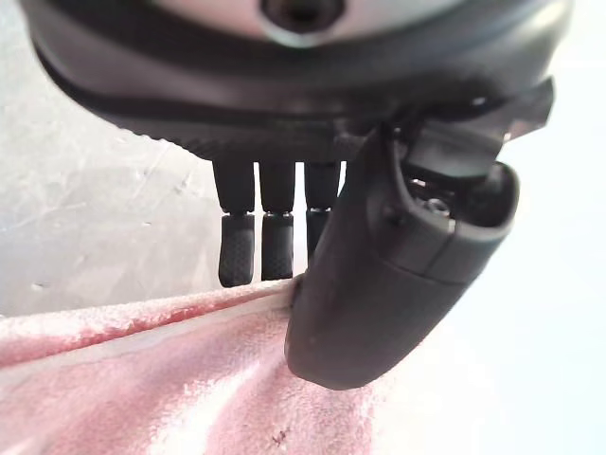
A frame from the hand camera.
**How much greater is the camera distance to pixel (7, 389) than to pixel (254, 151)? Round it.**
0.05 m

**Which would the camera see as farther away: pixel (253, 110) or pixel (91, 251)?**
pixel (91, 251)

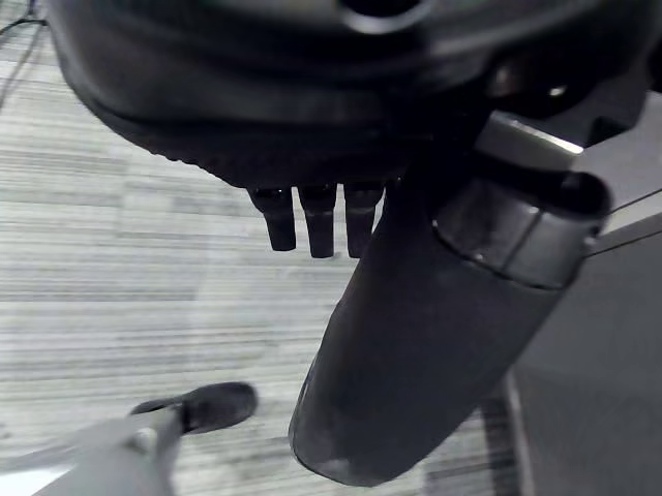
**How much greater is the camera distance to pixel (282, 338) than to pixel (385, 355)? Round it.**
0.52 m

**Which would the camera see as farther away: pixel (409, 450) or pixel (16, 318)?**
pixel (16, 318)

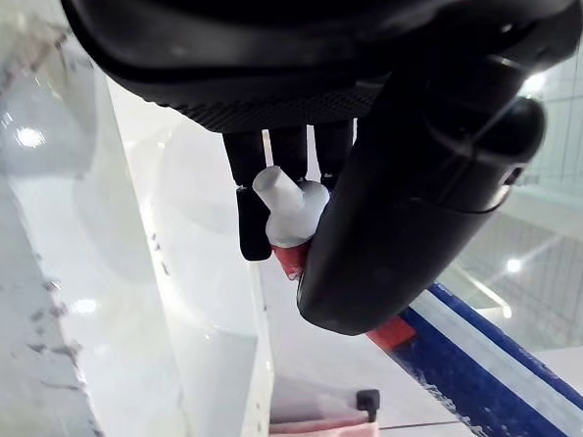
**How much greater is the camera distance to pixel (375, 297) than to pixel (534, 52)? Round it.**
0.02 m

**Which would the camera see as farther away: pixel (314, 288) or pixel (163, 158)?**
pixel (163, 158)

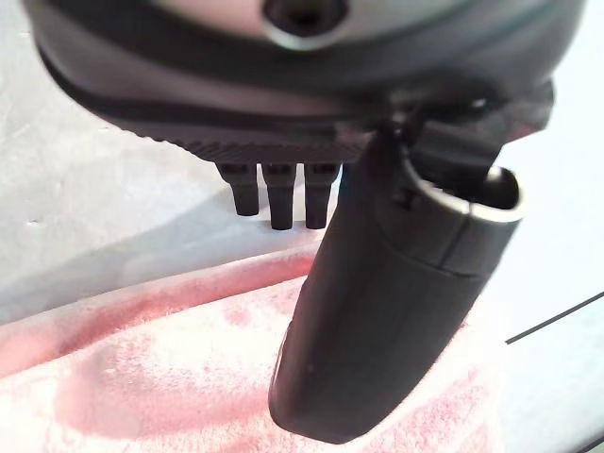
**How much greater is the camera distance to pixel (61, 436) than to pixel (398, 376)? Round it.**
0.08 m

**Which would the camera see as farther away: pixel (428, 283) or pixel (213, 325)?**
pixel (213, 325)

